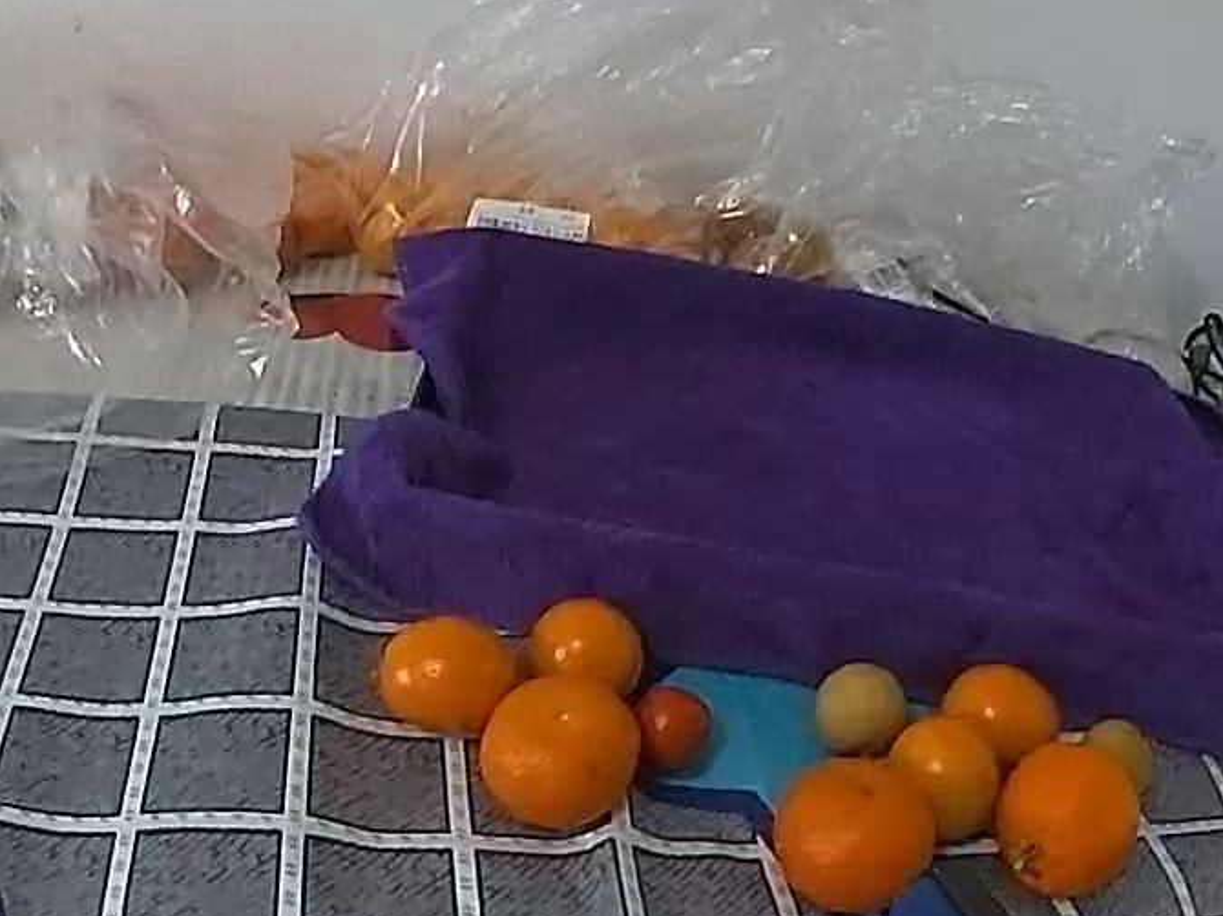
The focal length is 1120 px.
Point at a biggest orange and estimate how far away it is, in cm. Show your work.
Position in the image: (561, 738)
Edge pixels: (487, 724), (630, 779)
Size in pixels = sqrt((630 - 487)**2 + (779 - 724)**2) = 153 px
Physical size ~ 3.8 cm
Distance from the camera = focal length * physical size / size in pixels = 1120 * 3.8 / 153 = 27.8 cm
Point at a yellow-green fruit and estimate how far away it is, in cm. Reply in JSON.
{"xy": [855, 712], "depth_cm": 29.8}
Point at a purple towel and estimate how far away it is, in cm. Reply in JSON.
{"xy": [794, 473], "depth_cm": 40.9}
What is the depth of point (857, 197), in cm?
51.7
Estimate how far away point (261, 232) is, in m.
0.42
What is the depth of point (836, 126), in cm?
52.3
